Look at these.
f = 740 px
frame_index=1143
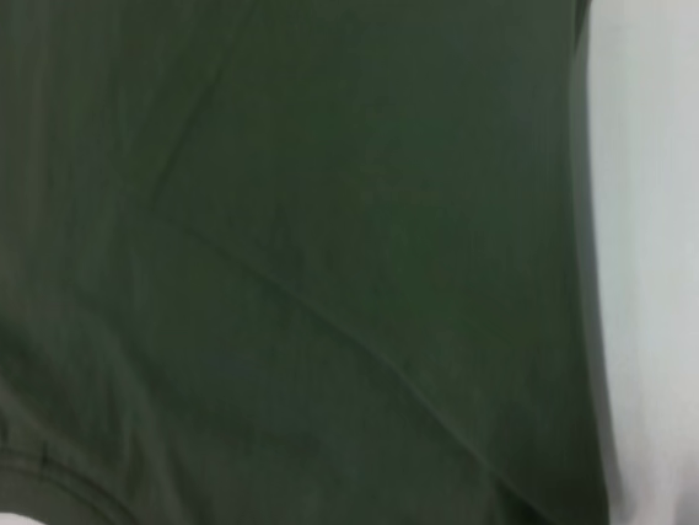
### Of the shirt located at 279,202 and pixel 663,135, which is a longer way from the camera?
shirt located at 279,202

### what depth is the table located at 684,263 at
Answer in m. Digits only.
0.201

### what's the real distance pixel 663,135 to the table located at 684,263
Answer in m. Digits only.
0.036

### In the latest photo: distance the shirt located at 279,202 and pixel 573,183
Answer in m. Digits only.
0.103

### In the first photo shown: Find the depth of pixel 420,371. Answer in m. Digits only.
0.236

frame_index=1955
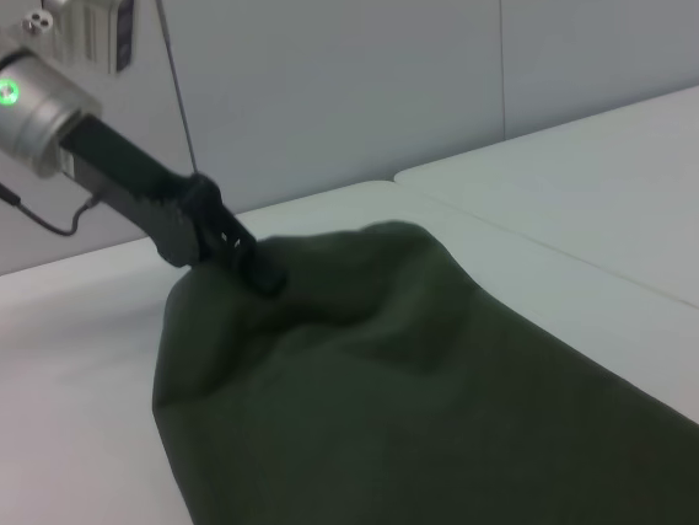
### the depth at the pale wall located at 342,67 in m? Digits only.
0.787

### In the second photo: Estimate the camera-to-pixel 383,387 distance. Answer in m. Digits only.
0.426

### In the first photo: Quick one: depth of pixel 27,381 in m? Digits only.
0.326

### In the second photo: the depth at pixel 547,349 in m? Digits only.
0.437

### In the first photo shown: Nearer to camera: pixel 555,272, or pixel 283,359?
pixel 555,272

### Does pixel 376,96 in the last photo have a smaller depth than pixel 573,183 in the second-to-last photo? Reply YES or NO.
NO

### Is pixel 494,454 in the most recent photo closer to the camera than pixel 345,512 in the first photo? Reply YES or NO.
NO

